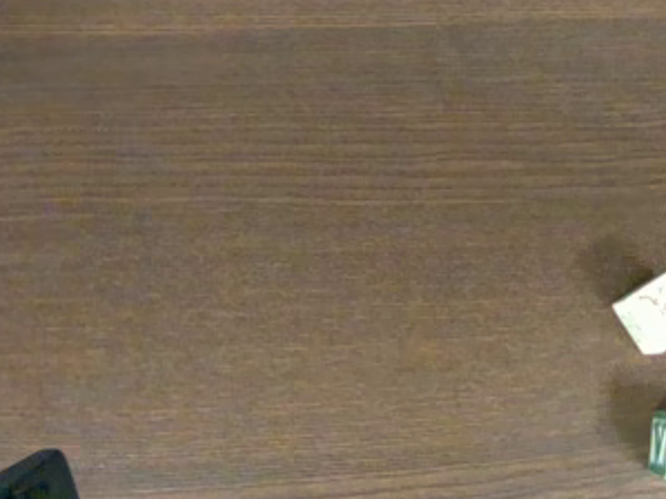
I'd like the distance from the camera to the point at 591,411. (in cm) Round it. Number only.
36
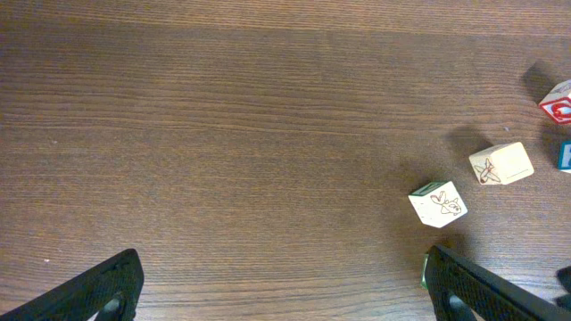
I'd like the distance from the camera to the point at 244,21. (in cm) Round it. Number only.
29
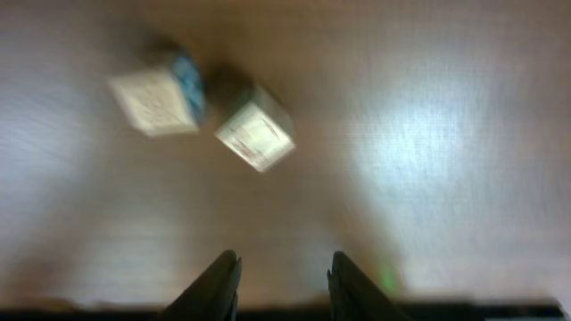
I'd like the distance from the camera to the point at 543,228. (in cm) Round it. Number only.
26
